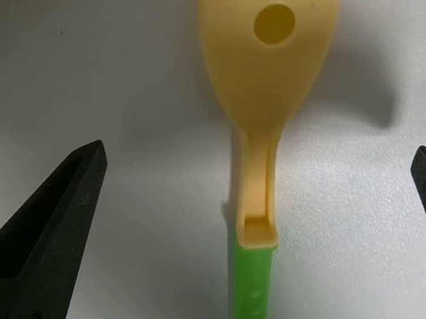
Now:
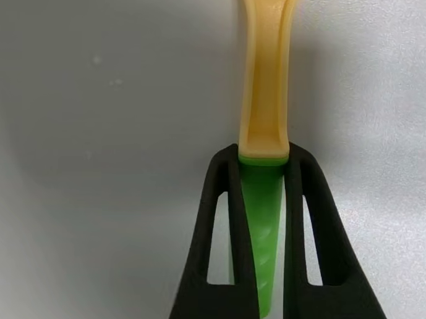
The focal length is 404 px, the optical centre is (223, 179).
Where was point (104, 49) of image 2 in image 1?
[137, 148]
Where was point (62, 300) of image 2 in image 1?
out of view
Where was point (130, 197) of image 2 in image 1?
[156, 256]
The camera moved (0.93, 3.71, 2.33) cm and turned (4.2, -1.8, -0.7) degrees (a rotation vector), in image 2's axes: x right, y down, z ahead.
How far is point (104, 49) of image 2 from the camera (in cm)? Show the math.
Same point in image 1: (137, 148)
Lens distortion: small
With the camera's turn undone = (137, 148) rotated by (-4.2, 1.8, 0.7) degrees = (151, 177)
Disparity in y = 177 - 49 = 128 px
Pixels from centre = 177 - 179 = -2 px
Depth = (focal length * move down - pixels from centre * move ahead) / disparity = (404 * 3.71 - (-2) * 2.33) / 128 = (1498.84 - (-4.66)) / 128 = 1503.5 / 128 = 11.7 cm
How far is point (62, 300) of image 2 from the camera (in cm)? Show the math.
Same point in image 1: out of view, so can't triangulate
Depth ≈ 15.8 cm
